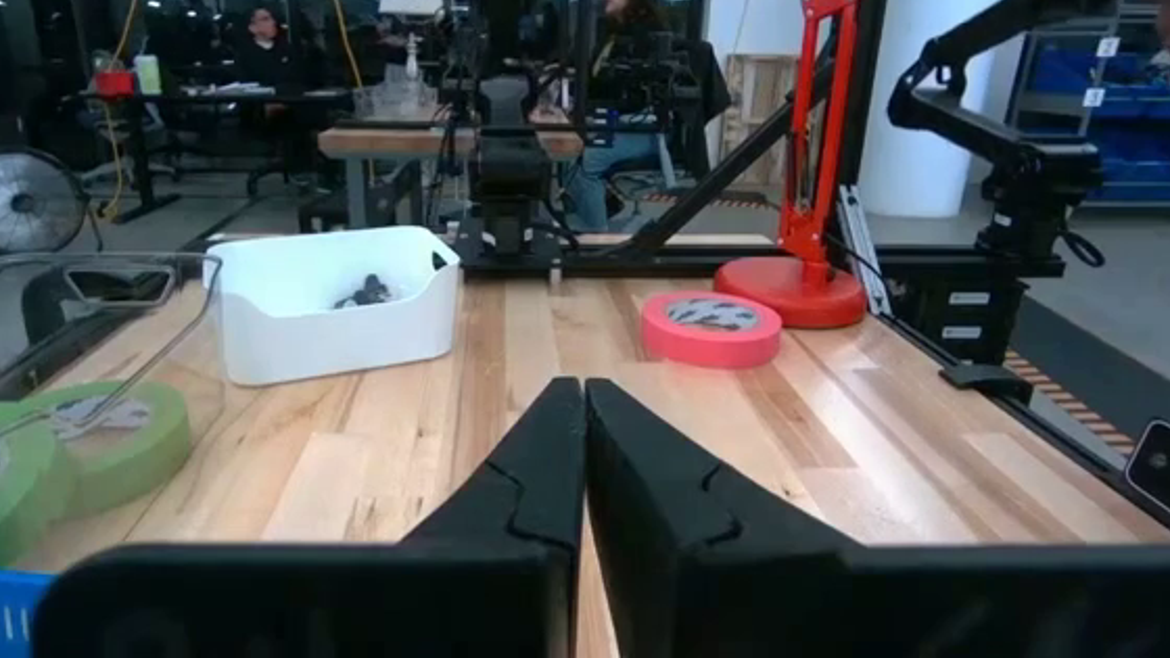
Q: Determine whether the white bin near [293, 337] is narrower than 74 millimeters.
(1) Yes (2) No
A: 2
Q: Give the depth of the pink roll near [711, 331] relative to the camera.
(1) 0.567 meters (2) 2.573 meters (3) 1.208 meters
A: 1
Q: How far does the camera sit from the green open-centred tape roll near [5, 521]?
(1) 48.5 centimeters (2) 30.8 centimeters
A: 2
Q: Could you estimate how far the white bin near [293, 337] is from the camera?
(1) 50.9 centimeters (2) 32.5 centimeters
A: 1
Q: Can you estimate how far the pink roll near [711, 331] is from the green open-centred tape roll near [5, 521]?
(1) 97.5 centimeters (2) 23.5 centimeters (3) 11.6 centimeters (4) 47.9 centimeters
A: 4
